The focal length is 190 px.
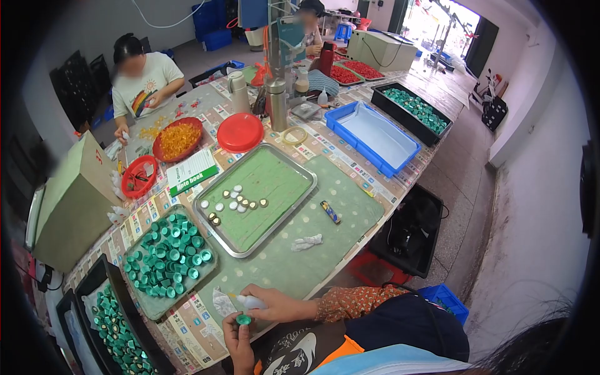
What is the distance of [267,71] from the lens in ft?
2.00

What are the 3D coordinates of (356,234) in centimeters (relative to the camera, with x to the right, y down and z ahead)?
(16.0, 13.4, 53.6)

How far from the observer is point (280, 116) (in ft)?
2.26

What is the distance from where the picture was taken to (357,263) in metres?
1.17

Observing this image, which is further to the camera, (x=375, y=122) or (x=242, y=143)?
(x=375, y=122)

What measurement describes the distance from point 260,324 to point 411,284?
125.2cm

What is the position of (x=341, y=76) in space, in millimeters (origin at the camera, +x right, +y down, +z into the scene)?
(251, -711, 1063)

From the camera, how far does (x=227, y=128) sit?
68.0 centimetres

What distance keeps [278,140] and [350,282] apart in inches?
38.51

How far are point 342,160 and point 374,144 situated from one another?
0.661 ft

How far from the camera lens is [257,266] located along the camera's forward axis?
474mm

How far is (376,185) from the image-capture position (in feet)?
2.08

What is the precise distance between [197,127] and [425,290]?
5.451ft

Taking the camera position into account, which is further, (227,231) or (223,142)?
(223,142)

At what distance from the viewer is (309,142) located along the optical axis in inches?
28.22

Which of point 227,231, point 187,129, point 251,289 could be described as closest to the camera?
point 251,289

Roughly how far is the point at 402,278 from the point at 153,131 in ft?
4.79

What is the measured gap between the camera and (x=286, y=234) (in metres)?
0.53

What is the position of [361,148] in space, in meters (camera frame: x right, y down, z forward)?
(0.222, -0.147, 0.683)

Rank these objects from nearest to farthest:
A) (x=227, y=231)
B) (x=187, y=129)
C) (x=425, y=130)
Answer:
1. (x=227, y=231)
2. (x=187, y=129)
3. (x=425, y=130)

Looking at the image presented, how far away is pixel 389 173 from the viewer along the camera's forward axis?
0.64 meters

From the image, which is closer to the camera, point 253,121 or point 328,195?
point 328,195

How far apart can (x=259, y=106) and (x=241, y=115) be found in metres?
0.09
